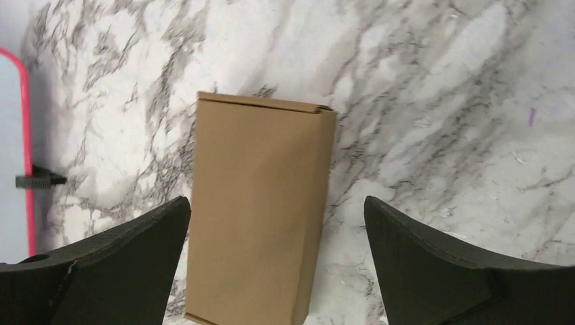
is point (341, 156) more distant from the lens than point (255, 149) yes
is the paper box at pixel (258, 210) more distant from the lens than point (225, 23) no
is point (85, 95) more distant from the lens than point (349, 158) yes
is point (417, 196) more distant from the lens than point (91, 131) no
